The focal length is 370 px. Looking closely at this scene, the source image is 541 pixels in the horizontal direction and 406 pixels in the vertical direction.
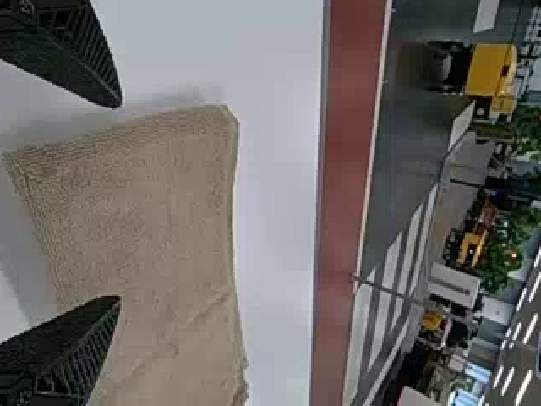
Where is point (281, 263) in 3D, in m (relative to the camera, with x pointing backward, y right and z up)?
(-0.536, 0.016, -0.088)

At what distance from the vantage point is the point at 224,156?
355 mm

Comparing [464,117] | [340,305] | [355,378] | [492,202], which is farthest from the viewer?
[492,202]

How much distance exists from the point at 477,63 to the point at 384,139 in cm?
167.5

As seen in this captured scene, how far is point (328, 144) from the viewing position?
7.860 feet

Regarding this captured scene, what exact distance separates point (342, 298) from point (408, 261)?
264.0cm

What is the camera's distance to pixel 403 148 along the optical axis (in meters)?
3.941

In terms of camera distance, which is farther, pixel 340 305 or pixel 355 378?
pixel 355 378

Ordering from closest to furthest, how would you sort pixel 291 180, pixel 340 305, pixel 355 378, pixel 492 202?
pixel 291 180 → pixel 340 305 → pixel 355 378 → pixel 492 202

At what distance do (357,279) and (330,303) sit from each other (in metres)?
0.460

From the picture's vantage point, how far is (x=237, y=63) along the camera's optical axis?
35.8 centimetres

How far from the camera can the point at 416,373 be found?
8.428 meters

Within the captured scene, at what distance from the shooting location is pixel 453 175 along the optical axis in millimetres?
6677

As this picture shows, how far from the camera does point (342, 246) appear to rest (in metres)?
3.149

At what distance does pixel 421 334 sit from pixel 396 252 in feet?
14.707

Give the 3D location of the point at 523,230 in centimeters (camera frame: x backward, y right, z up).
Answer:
(-1165.1, 806.2, -89.0)

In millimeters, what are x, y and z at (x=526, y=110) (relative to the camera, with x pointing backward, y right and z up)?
(-8029, 5642, 2033)

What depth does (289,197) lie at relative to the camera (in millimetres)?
504

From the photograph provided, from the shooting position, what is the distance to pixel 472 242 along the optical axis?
327.82 inches

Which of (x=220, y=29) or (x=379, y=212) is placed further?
(x=379, y=212)

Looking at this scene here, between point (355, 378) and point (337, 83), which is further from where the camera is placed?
point (355, 378)

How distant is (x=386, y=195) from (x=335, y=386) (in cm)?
229.4

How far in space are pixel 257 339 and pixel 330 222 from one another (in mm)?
2275
